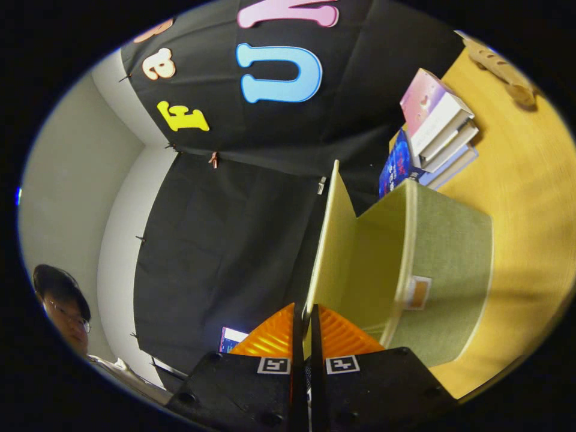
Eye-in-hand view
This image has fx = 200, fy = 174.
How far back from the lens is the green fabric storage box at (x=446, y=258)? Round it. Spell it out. Sixteen centimetres
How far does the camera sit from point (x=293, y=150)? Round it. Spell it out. One hundred four centimetres
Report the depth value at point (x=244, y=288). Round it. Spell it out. One hundred three centimetres
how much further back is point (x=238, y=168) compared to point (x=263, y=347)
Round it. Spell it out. One hundred twenty-one centimetres
